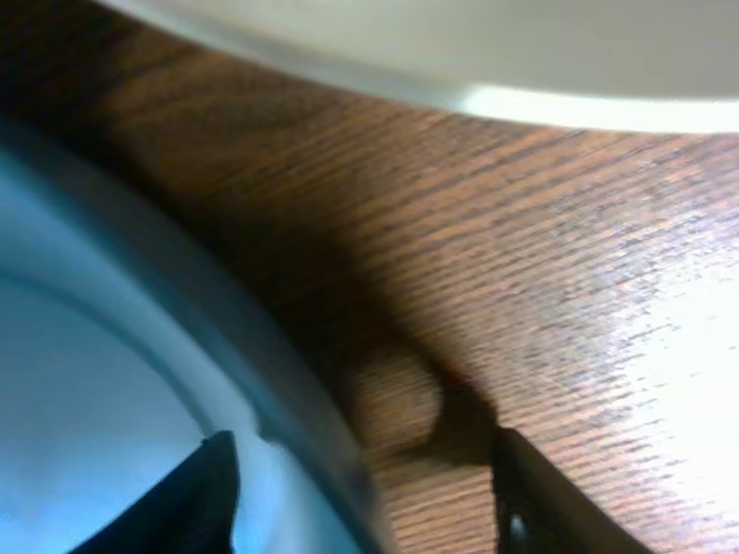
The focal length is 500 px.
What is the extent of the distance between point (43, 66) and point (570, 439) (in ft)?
0.40

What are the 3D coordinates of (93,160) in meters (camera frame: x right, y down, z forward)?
(-0.052, -0.022, 0.092)

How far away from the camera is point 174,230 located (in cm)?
9.5

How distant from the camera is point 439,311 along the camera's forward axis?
9.4 cm

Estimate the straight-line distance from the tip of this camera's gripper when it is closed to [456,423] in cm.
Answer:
2.2

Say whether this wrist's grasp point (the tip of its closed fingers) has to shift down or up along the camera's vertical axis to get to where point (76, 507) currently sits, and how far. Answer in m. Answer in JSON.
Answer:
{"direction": "down", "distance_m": 0.020}

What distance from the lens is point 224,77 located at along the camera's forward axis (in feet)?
0.28

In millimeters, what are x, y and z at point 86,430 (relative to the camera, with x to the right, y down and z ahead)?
(-63, 34, 109)

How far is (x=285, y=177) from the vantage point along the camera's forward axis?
90 millimetres

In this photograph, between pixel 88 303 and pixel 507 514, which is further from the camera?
pixel 88 303

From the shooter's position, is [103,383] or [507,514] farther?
[103,383]

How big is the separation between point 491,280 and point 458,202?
16 millimetres

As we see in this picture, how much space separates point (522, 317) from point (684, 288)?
2.8 cm

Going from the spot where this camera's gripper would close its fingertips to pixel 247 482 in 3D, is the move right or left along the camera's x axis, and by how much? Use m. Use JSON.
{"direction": "left", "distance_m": 0.023}

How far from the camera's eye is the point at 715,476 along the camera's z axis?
99mm

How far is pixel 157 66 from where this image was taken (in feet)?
0.28

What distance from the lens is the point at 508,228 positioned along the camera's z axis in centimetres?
8.9

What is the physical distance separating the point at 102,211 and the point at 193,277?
0.02 m

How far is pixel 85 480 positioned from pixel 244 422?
0.153ft

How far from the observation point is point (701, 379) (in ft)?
0.31

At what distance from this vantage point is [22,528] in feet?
0.39

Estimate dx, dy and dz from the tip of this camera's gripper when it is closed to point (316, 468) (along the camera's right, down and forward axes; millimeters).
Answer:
(-7, 4, 4)

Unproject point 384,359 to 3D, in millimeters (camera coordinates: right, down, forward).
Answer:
(3, 16, 98)

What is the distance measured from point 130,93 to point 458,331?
74 mm
